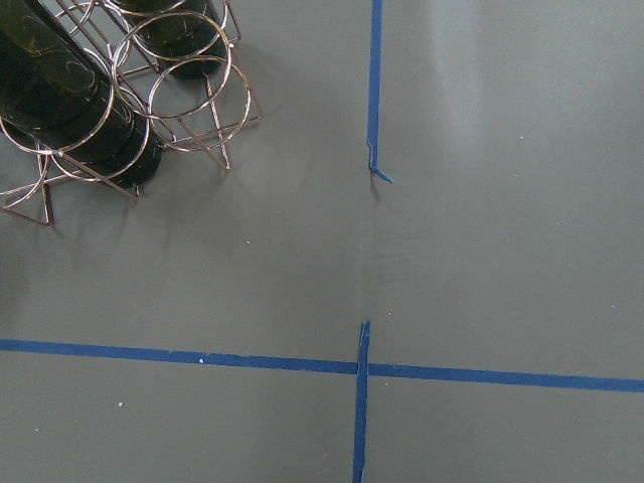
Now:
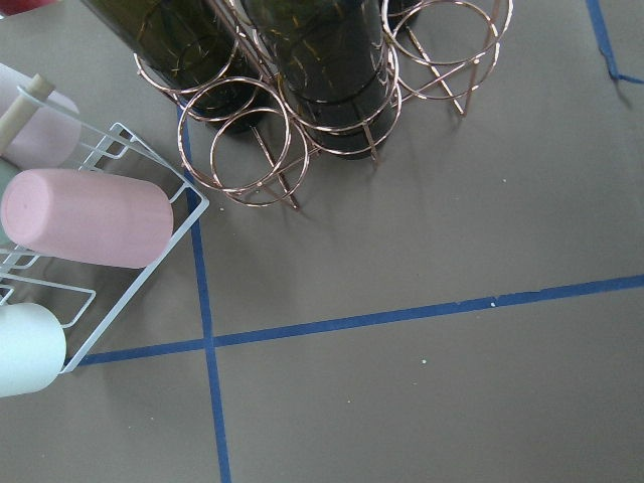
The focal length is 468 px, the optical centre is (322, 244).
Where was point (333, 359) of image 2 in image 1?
[36, 383]
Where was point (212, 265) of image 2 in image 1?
out of view
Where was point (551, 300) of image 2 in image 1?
[257, 369]
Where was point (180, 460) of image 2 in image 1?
out of view
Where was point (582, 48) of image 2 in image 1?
[351, 135]
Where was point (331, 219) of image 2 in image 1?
[79, 241]
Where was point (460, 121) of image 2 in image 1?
[226, 175]
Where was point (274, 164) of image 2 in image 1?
[43, 174]
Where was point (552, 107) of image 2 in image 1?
[310, 183]
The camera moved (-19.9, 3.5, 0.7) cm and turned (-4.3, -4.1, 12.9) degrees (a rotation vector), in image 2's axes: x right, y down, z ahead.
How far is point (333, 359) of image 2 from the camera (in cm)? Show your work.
Same point in image 1: (36, 383)
Lens distortion: small
With the camera's turn undone = (36, 383) rotated by (4.3, 4.1, -12.9) degrees = (117, 394)
Parallax in x = 117 - 333 = -216 px
Pixels from centre = 117 - 322 = -205 px
Depth = (focal length * move right - pixels from centre * move ahead) / parallax = (468 * (-19.9) - (-205) * 0.7) / (-216) = (-9313.2 - (-143.5)) / (-216) = -9169.7 / (-216) = 42.5 cm
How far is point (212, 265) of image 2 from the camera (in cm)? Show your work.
Same point in image 1: out of view, so can't triangulate
Depth by eye ~ 45.4 cm
